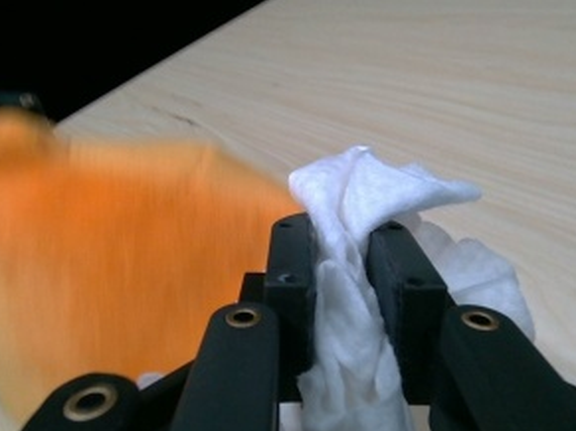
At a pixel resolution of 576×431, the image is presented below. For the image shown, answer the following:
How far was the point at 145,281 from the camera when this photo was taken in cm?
12.0

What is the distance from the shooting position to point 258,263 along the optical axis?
0.427 ft

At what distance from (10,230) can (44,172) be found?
2.0 cm

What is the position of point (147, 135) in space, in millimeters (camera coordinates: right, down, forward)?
(-131, -75, 404)

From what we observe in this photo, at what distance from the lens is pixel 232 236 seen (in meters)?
0.132

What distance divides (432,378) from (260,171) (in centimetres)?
24.2

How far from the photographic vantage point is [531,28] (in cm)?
34.1

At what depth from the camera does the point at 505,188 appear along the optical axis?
22.4 centimetres

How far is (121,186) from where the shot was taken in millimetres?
143

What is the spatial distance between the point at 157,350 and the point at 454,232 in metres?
0.157

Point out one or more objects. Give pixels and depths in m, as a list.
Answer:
- wipe [369, 200]: 0.103 m
- blurred plush toy [99, 258]: 0.134 m

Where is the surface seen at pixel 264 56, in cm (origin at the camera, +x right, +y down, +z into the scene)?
(-2.5, -17.2, 46.6)

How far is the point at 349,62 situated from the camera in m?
0.393

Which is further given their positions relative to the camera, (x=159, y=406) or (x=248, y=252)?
(x=248, y=252)

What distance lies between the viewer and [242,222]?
0.442ft

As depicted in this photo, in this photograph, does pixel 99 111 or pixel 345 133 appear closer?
pixel 345 133

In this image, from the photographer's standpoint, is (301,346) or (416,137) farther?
(416,137)

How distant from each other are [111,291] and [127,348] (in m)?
0.016
